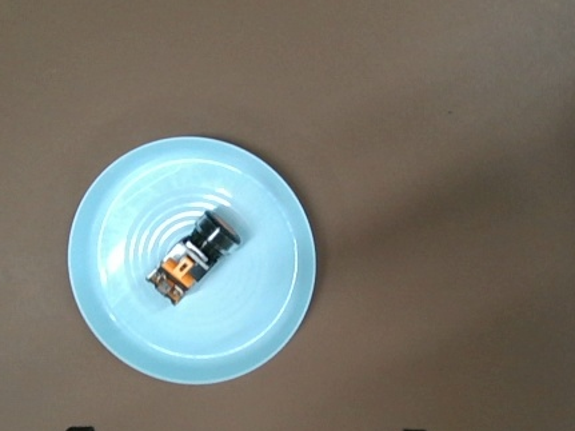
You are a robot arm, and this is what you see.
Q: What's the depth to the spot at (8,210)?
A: 0.401 m
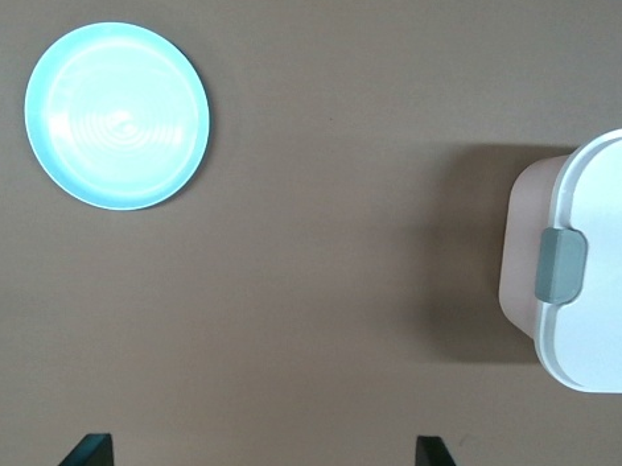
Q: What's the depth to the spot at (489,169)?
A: 0.588 m
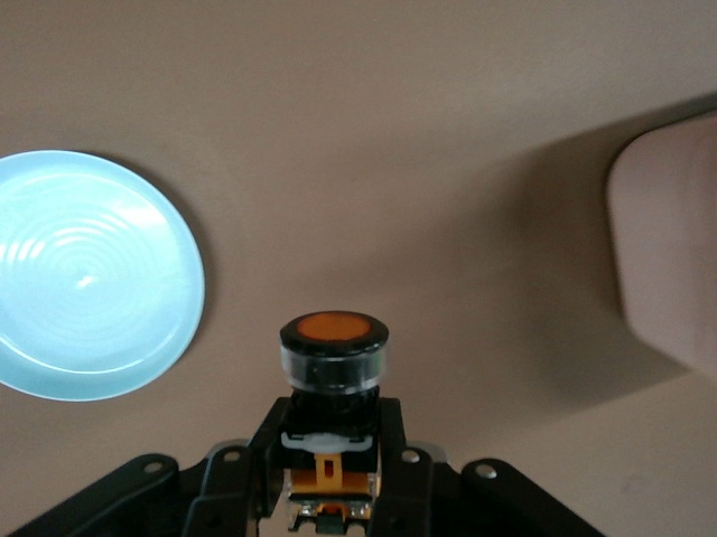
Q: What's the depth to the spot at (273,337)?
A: 0.362 m
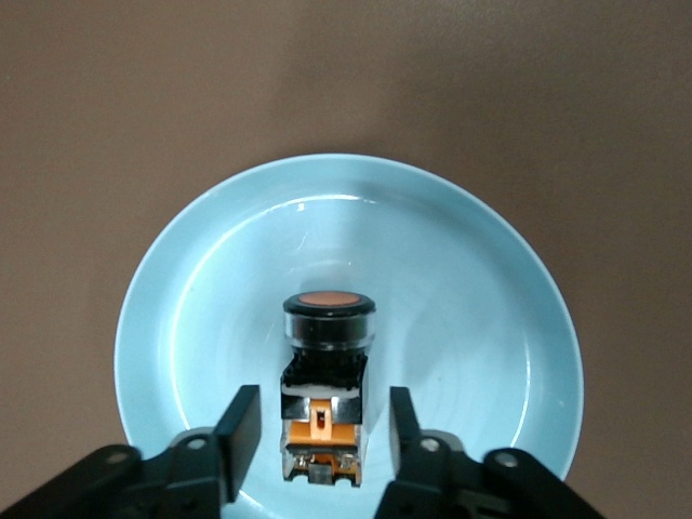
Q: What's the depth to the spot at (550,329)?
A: 0.156 m
